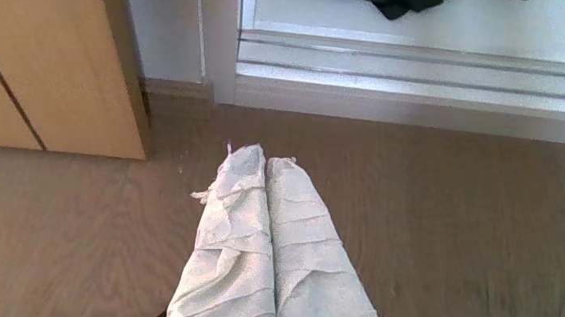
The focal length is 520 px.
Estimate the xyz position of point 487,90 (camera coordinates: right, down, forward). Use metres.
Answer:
(0.309, -0.102, 0.851)

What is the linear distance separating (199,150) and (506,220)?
479 mm

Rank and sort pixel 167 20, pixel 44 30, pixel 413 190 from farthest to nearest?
pixel 413 190
pixel 167 20
pixel 44 30

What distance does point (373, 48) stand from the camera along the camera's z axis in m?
0.868

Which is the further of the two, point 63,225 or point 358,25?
point 358,25

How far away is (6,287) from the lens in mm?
682

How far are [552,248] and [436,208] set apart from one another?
0.172 meters

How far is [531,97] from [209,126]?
499 mm

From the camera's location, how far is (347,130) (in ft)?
2.854

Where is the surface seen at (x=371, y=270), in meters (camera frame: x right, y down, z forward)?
(0.124, 0.161, 0.755)

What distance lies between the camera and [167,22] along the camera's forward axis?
2.252ft

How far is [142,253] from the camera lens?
0.731 metres

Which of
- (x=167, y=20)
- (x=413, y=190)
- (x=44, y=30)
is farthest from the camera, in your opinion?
(x=413, y=190)

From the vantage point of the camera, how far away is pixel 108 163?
2.592 ft

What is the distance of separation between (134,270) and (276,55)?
0.401 m

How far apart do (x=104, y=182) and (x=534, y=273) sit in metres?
0.645

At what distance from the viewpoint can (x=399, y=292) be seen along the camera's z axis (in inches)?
29.38

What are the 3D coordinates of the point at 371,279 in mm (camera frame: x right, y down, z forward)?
(123, 172, 748)

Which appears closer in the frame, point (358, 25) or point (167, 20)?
point (167, 20)

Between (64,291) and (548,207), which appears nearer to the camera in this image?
(64,291)

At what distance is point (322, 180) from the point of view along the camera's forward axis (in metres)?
0.816

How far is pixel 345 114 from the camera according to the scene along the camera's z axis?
0.877 m

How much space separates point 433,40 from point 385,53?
0.081m
